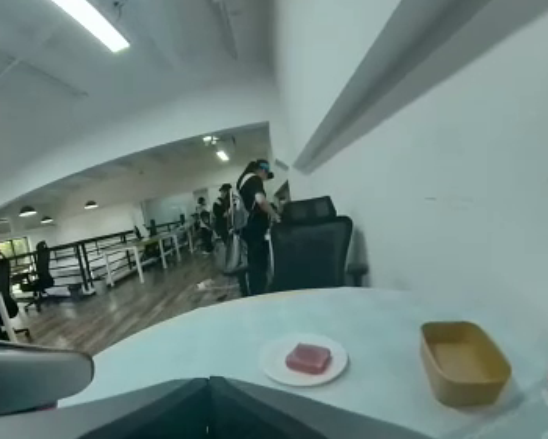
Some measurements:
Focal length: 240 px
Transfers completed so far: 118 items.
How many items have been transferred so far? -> 118 items.
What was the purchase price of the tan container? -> The photo cannot show its price.
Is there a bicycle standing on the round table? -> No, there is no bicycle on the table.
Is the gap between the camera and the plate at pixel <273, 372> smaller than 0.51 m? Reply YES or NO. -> YES.
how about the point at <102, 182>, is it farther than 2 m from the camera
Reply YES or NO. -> YES.
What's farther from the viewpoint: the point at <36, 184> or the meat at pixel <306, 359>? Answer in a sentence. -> I'd go with the point at <36, 184>.
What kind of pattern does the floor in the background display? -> The floor displays a wood-grain pattern of planks.
